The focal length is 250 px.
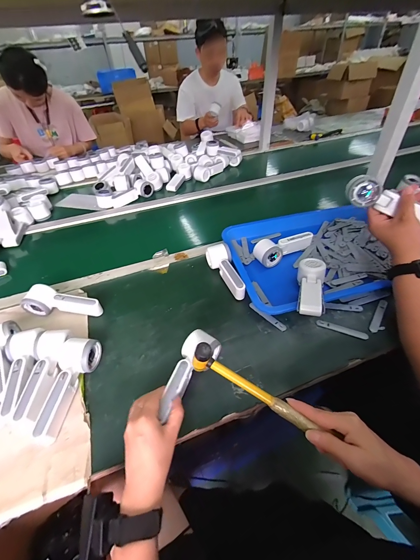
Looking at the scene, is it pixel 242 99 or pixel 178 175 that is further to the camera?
pixel 242 99

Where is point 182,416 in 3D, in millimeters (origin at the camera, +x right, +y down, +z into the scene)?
(-40, 197, 363)

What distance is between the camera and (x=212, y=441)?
77.3 centimetres

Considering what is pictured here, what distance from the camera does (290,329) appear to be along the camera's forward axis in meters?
0.52

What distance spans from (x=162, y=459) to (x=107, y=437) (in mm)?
121

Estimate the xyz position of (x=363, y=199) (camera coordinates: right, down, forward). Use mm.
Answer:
(311, -165, 510)

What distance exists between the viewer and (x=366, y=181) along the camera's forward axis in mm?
497

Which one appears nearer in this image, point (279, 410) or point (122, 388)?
point (279, 410)

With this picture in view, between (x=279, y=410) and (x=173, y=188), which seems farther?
(x=173, y=188)

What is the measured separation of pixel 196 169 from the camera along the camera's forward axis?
1066 millimetres

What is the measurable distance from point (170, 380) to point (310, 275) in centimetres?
36.3

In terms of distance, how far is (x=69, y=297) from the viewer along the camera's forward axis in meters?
0.55

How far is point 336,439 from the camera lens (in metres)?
0.31

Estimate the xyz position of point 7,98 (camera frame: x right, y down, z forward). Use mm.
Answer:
(-1034, -924, 1278)

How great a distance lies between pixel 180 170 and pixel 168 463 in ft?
3.38

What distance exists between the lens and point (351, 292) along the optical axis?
56.0 cm

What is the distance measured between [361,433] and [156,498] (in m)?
0.26

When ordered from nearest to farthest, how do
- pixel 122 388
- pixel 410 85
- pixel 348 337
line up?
pixel 122 388, pixel 348 337, pixel 410 85

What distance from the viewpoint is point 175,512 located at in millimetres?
442

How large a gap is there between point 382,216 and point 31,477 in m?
0.76

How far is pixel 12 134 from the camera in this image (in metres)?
1.38

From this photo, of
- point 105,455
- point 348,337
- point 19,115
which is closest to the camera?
point 105,455

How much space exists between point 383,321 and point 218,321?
0.34 meters
